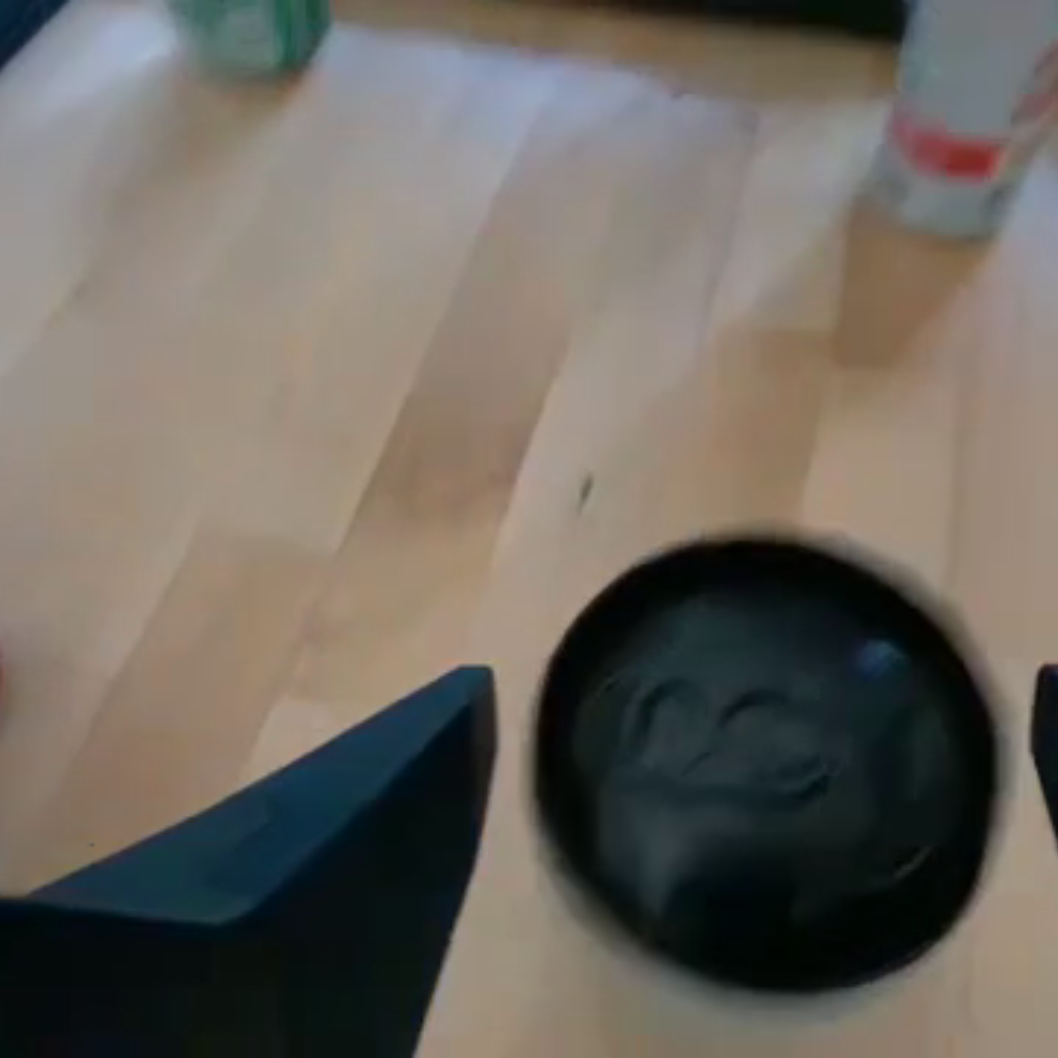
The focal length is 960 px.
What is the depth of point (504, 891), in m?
0.25
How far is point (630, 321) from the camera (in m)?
0.35
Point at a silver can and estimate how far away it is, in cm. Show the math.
Location: (988, 54)
Edges: (901, 90), (1046, 126)
Apparent size = √((1046 − 901)² + (126 − 90)²) = 149 px
True size ≈ 5.3 cm
Distance = focal length × true size ÷ apparent size = 960 × 5.3 ÷ 149 = 34.1 cm
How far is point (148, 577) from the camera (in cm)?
29.3
